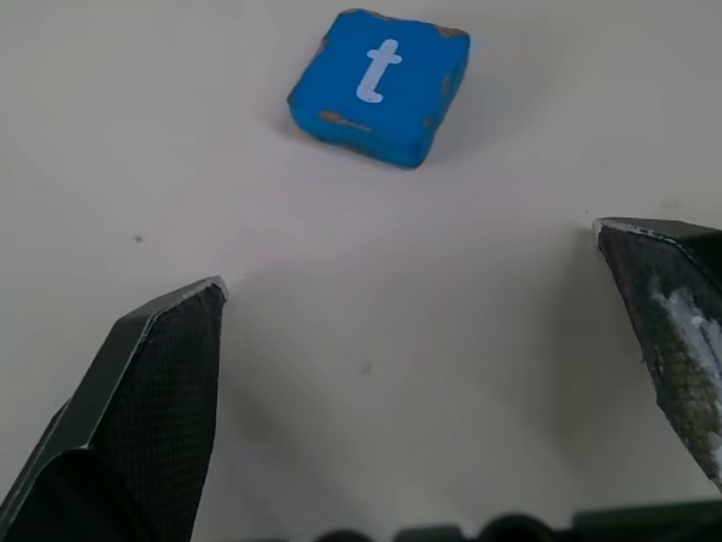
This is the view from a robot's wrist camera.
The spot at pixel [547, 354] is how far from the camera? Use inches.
Looks like 3.9 in.
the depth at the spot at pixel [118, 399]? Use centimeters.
I'd say 6.5 cm.
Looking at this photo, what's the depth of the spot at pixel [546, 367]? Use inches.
Roughly 3.9 in.
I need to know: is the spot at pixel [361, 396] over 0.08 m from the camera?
Yes
